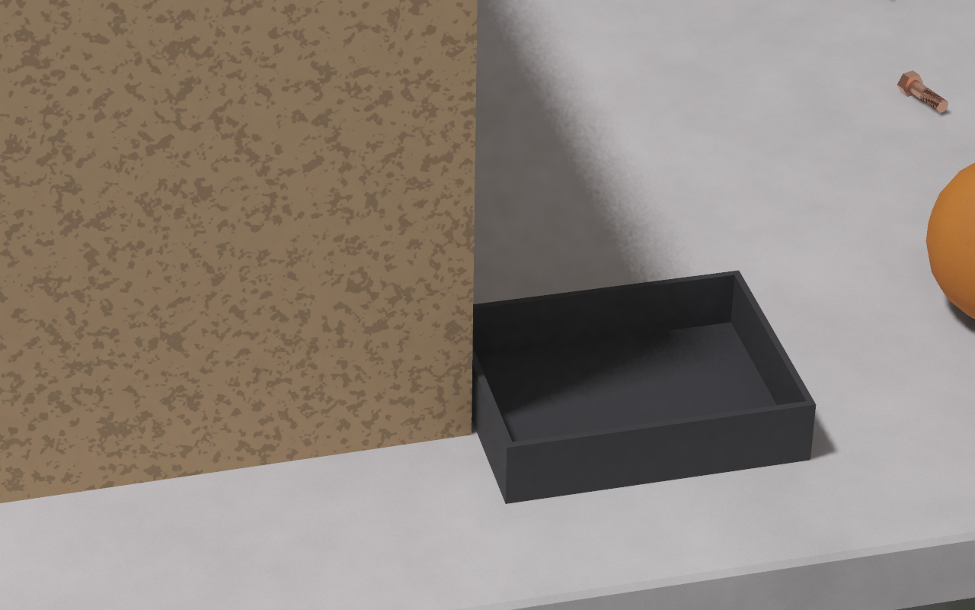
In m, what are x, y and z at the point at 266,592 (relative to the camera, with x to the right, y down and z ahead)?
(-0.073, 0.095, 0.909)

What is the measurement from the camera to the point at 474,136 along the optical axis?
0.911 metres

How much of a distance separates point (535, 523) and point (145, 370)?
0.142 metres

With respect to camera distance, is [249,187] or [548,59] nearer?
[249,187]

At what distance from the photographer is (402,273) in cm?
93.4

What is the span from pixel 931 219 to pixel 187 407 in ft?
0.953

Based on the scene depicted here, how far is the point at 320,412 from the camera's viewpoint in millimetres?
959

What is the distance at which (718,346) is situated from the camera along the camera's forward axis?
1023mm

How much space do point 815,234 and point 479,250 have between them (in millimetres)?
134

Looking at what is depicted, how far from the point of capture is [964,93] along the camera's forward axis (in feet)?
3.889

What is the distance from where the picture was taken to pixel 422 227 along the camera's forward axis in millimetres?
926

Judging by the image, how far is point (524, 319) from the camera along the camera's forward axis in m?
1.012

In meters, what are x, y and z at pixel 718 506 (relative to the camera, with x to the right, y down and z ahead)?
(0.080, 0.069, 0.950)

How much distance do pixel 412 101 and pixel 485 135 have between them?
25.5 cm

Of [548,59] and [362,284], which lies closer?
[362,284]

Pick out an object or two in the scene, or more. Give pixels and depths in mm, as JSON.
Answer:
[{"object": "tray", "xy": [633, 387], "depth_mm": 1001}]

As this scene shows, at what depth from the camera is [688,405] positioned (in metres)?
0.992

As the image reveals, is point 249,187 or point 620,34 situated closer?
point 249,187
